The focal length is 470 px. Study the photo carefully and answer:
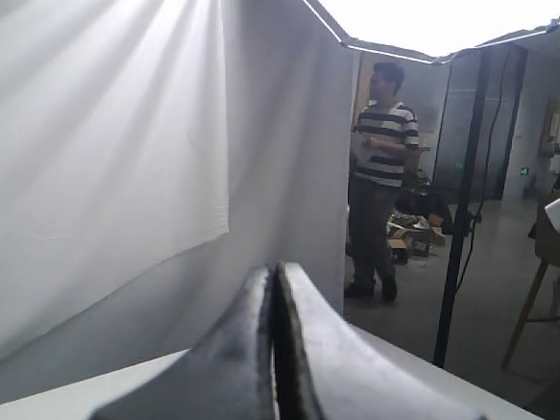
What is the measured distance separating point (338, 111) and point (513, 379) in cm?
191.1

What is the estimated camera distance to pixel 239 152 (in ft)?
3.962

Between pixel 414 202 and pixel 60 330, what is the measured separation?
9.065 feet

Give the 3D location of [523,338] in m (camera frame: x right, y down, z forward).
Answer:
(1.459, 0.768, 2.920)

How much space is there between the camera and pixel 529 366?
2636 mm

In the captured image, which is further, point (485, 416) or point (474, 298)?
point (474, 298)

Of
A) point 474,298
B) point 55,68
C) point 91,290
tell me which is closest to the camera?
point 55,68

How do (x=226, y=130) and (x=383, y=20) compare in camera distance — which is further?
(x=226, y=130)

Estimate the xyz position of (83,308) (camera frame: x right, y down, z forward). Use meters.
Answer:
(-0.437, 0.219, 1.059)

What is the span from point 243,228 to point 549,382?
2101 millimetres

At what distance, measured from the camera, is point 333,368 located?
0.233ft

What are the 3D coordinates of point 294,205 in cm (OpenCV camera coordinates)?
(4.2, -1.4, 136.9)

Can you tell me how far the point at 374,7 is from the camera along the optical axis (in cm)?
94.9

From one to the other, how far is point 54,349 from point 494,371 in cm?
229.1

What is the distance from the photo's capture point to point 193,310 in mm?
1250

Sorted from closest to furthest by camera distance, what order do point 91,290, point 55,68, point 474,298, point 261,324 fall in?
point 261,324, point 55,68, point 91,290, point 474,298

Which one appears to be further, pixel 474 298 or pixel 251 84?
pixel 474 298

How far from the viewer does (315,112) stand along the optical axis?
4.382ft

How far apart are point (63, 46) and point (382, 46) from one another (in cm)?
67.1

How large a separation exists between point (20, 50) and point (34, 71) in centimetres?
4.2

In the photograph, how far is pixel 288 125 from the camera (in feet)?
4.219

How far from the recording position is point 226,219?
123.6cm

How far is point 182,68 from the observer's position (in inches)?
41.85
